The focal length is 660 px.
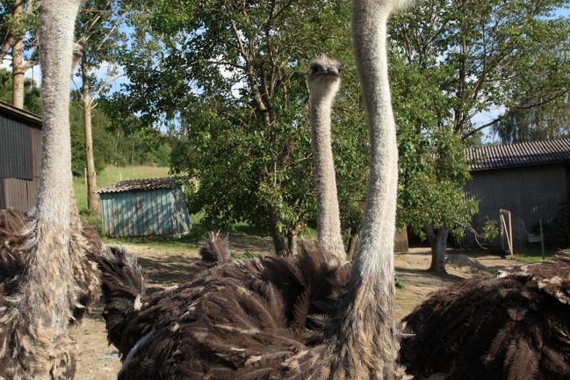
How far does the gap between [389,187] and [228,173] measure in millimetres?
5381

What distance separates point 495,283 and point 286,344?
5.72ft

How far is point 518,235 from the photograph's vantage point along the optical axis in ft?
71.3

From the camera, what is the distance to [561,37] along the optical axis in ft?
52.7

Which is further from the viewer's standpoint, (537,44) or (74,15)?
(537,44)

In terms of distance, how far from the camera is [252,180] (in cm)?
799

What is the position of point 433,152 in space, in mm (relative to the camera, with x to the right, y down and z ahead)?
(2419, -617, 10990)

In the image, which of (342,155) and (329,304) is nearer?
(329,304)

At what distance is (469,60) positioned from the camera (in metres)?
16.5

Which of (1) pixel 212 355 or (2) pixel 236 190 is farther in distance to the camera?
(2) pixel 236 190

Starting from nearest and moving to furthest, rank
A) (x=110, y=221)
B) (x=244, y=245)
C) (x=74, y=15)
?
1. (x=74, y=15)
2. (x=244, y=245)
3. (x=110, y=221)

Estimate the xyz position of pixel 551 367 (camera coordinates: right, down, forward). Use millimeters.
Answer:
(1325, 886, 3389)

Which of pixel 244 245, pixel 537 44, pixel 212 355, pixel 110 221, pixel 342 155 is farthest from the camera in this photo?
pixel 110 221

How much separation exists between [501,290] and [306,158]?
14.1 feet

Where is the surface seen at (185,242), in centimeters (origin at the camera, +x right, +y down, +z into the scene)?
(-312, 165, 2065)

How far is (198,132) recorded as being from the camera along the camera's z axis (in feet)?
24.9

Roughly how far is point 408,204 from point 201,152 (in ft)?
9.89

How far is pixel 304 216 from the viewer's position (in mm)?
8143

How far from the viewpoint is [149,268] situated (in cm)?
1391

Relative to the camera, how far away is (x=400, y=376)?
2752 millimetres

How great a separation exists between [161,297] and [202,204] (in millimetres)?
5088

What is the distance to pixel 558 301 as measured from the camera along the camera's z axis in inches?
141

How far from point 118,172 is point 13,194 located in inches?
1078
